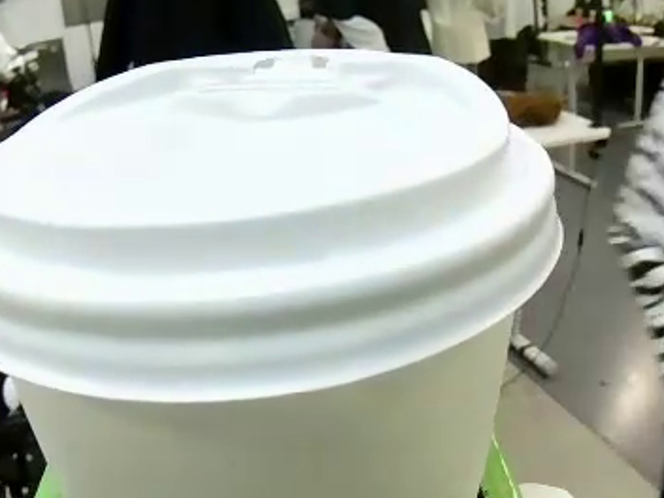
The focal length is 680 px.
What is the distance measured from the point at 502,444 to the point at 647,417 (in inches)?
20.84

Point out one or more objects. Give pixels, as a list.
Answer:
- tall white lidded paper cup (255, 336)

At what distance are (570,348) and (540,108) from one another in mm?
1015

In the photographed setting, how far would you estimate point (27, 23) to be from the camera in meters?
5.518

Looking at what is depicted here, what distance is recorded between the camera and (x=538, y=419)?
2.222 meters

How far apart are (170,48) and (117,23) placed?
226 mm

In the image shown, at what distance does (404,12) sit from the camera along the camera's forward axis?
2922mm

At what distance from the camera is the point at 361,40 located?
295.4 cm

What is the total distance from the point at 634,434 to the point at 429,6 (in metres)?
2.222

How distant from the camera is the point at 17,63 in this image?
2018 millimetres

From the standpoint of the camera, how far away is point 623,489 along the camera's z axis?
73.35 inches

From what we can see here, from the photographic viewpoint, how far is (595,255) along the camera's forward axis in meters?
3.256

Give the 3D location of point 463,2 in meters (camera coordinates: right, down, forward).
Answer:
(0.671, -1.205, 3.211)

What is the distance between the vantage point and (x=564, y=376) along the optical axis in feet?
7.920

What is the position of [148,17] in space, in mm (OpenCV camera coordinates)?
(-567, -737, 2035)
